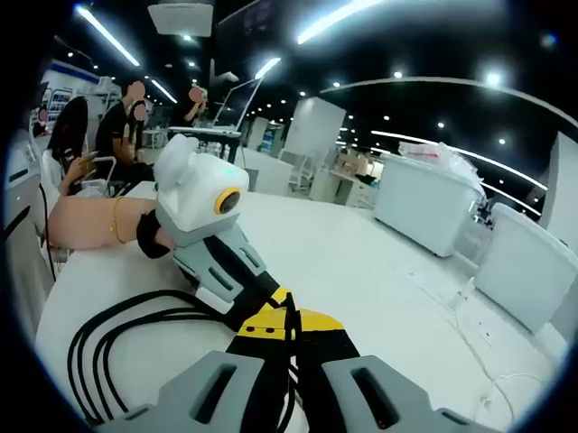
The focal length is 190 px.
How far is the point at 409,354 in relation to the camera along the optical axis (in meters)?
0.15

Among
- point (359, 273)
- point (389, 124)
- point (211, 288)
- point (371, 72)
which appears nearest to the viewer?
point (211, 288)

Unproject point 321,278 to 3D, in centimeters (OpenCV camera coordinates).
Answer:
(3.3, 9.2, 27.4)

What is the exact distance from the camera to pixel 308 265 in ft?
0.98

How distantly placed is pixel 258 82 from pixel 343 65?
3409 millimetres

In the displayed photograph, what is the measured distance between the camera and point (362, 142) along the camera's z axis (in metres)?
5.20

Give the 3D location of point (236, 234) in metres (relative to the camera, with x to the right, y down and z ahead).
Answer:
(-0.062, 0.017, 0.181)

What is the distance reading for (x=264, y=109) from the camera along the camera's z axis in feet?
17.06

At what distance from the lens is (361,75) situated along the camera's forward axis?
9.462 feet

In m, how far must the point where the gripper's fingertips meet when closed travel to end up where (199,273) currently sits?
0.09

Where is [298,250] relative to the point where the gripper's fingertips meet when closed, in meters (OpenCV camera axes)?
(-0.012, 0.005, 0.213)

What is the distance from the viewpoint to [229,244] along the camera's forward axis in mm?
168

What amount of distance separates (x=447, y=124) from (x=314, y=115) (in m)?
3.43

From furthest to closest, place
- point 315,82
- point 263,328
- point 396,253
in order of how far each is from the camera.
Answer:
point 315,82, point 396,253, point 263,328

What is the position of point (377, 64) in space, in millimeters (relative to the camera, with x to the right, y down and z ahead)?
(1355, -2655, 2331)

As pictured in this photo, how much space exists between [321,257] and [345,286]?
0.08 meters

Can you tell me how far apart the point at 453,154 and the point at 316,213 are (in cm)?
51.2

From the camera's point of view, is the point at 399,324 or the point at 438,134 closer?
the point at 399,324

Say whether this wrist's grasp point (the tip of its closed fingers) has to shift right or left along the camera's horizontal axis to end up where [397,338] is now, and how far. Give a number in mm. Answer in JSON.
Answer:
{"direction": "right", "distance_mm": 109}

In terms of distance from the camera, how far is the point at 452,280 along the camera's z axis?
363mm

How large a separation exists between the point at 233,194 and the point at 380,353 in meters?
0.21

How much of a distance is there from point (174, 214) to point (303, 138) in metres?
5.04

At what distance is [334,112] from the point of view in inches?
186.50

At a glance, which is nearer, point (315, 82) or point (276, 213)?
point (276, 213)

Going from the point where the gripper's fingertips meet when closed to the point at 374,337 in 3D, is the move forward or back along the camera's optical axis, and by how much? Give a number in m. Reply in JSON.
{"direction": "forward", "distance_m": 0.048}

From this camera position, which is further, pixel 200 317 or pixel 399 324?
pixel 399 324

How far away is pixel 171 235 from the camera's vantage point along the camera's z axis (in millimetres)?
136
